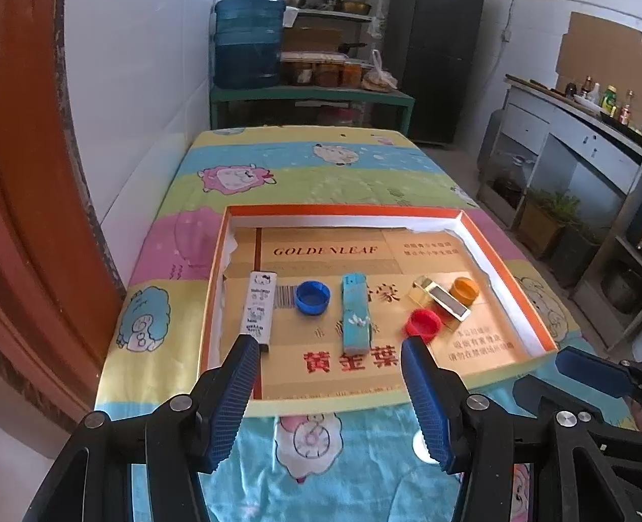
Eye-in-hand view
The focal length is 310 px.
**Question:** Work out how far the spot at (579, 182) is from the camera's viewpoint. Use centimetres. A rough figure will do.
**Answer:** The spot at (579, 182) sits about 118 cm away.

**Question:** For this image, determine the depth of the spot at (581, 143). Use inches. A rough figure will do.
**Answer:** Estimated at 35 in.

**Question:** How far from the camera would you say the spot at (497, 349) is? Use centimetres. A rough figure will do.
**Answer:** Looks like 26 cm.

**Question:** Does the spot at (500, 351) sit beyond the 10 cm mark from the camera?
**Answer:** Yes

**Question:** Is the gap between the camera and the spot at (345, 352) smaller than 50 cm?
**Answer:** Yes

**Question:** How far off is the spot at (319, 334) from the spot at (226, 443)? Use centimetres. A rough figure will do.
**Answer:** Just about 19 cm.

